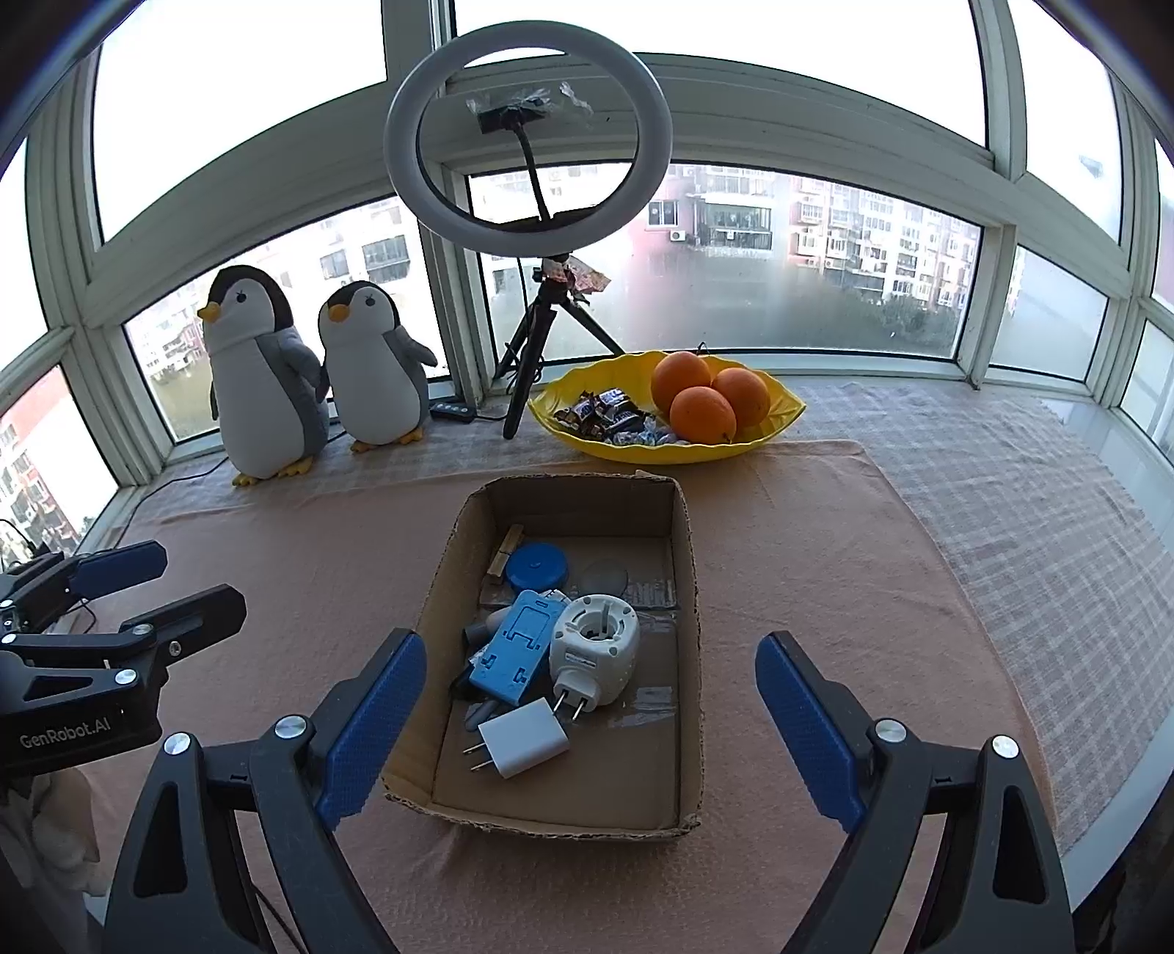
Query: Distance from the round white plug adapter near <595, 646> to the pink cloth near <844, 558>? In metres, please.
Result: About 0.247 metres apart.
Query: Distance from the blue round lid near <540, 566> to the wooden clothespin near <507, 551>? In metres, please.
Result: About 0.036 metres apart.
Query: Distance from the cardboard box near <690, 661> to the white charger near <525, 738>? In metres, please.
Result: About 0.109 metres apart.
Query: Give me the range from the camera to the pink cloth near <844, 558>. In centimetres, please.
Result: Around 36.0 centimetres.
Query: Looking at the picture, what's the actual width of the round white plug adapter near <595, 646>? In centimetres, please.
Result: It's about 5.2 centimetres across.
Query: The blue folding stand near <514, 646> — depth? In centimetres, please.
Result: Its depth is about 28.7 centimetres.
